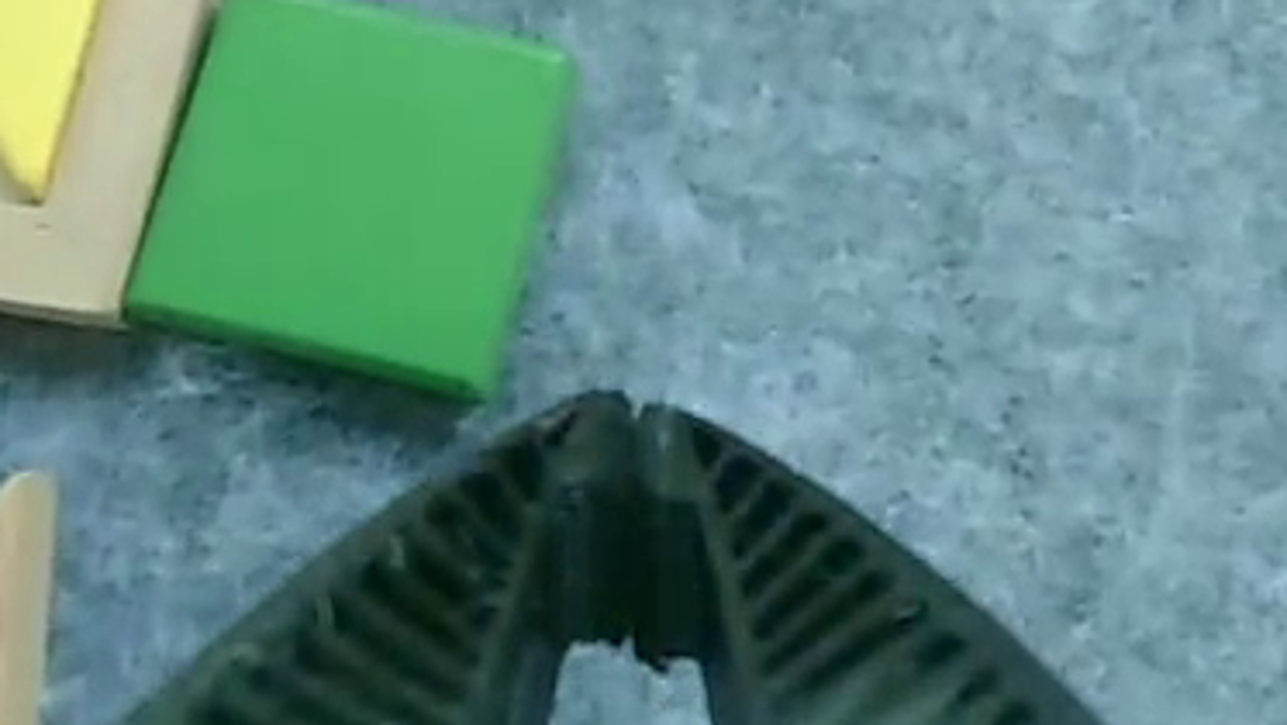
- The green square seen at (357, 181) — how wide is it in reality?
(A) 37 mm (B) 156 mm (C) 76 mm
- (A) 37 mm
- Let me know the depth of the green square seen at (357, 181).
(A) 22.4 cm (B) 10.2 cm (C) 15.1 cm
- (C) 15.1 cm
